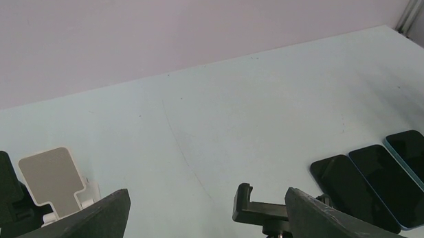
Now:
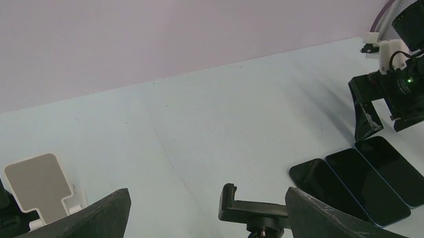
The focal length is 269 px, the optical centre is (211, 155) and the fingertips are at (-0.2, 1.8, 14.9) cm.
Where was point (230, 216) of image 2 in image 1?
[245, 218]
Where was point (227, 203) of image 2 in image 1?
[242, 204]
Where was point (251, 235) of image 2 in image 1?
out of view
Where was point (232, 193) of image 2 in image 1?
[248, 193]
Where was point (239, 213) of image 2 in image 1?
[255, 215]
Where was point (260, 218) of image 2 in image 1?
[277, 221]
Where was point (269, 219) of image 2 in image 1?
[287, 222]
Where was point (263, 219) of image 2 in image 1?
[281, 223]
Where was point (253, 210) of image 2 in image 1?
[270, 213]
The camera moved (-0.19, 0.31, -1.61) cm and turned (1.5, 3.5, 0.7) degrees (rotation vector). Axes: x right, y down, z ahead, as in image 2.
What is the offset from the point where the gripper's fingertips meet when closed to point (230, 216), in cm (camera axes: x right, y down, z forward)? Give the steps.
In image 1: (245, 218)
Lens distortion: small
With the camera's turn undone = (245, 218) rotated by (-1.5, -3.5, -0.7) degrees = (229, 225)
Disparity in y = 225 - 216 = 9 px, too small to triangulate
Estimated depth ≈ 22.0 cm
Right of the camera = (x - centre x) * depth / focal length = (230 - 211) * 22.0 / 269 = 1.6 cm
Down from the camera = (y - centre y) * depth / focal length = (216 - 155) * 22.0 / 269 = 5.0 cm
From the fingertips = (right, down, depth) - fingertips = (1.6, 5.0, 22.0) - (-0.2, 1.8, 14.9) = (1.8, 3.2, 7.1) cm
Between the fingers? no
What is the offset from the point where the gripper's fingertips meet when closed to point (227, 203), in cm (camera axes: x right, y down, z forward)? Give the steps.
In image 1: (242, 204)
Lens distortion: small
With the camera's turn undone = (242, 204) rotated by (-1.5, -3.5, -0.7) degrees = (226, 211)
Disparity in y = 211 - 203 = 8 px, too small to triangulate
Estimated depth ≈ 21.6 cm
Right of the camera = (x - centre x) * depth / focal length = (227 - 211) * 21.6 / 269 = 1.3 cm
Down from the camera = (y - centre y) * depth / focal length = (203 - 155) * 21.6 / 269 = 3.9 cm
From the fingertips = (right, down, depth) - fingertips = (1.3, 3.9, 21.6) - (-0.2, 1.8, 14.9) = (1.5, 2.1, 6.7) cm
Between the fingers? no
